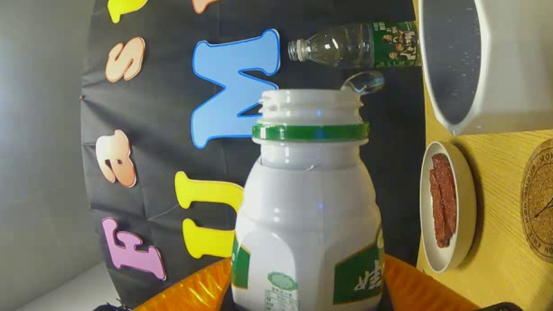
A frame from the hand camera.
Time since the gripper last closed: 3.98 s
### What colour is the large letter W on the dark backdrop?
The letter W is blue.

### distance camera point x=315, y=300
I need it in centimetres.
8.3 cm

### Point x=150, y=278 is it farther from camera than the white plastic juice bottle at x=307, y=231? True or false?
true

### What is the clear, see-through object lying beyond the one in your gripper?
It is a transparent plastic bottle with a label around it.

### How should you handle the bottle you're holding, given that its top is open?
Keep it upright and don't squeeze.

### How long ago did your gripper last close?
3.98 s ago

### How far does the camera sit from the small white dish at x=446, y=204 (centimetres)?
30.9 cm

